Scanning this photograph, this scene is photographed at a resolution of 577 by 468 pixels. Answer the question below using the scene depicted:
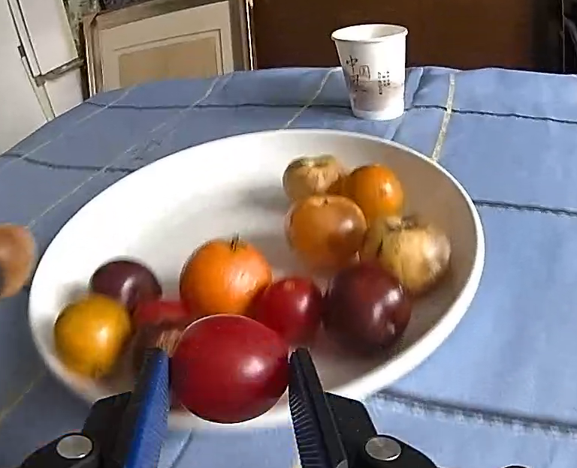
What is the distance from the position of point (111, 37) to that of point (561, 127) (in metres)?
1.448

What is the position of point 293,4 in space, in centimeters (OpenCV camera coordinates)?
(2.9, -65.1, 120.5)

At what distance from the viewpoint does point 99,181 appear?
0.428 meters

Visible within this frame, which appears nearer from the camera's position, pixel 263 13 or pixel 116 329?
pixel 116 329

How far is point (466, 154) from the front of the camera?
363mm

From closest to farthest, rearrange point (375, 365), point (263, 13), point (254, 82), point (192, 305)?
point (375, 365) < point (192, 305) < point (254, 82) < point (263, 13)

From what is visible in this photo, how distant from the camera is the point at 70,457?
0.230 feet

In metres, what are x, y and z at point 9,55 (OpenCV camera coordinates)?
(-0.904, -0.605, 1.248)

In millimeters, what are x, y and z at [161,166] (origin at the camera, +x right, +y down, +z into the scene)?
(-97, -53, 346)

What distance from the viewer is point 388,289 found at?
19.3cm

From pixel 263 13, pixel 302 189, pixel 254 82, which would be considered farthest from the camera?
pixel 263 13

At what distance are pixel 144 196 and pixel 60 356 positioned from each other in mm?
168

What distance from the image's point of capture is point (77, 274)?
0.271 m

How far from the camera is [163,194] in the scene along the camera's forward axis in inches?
13.38

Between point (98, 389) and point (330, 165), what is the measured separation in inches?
7.78

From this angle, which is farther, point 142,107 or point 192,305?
point 142,107

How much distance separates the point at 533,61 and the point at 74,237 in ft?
3.847

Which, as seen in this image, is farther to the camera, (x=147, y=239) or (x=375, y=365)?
(x=147, y=239)

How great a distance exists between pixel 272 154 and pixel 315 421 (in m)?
0.282

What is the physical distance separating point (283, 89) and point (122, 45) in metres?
1.111

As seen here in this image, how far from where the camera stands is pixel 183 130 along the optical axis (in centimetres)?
50.0

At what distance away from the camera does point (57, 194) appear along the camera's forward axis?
420 millimetres

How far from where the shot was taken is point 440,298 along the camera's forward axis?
20.5 centimetres
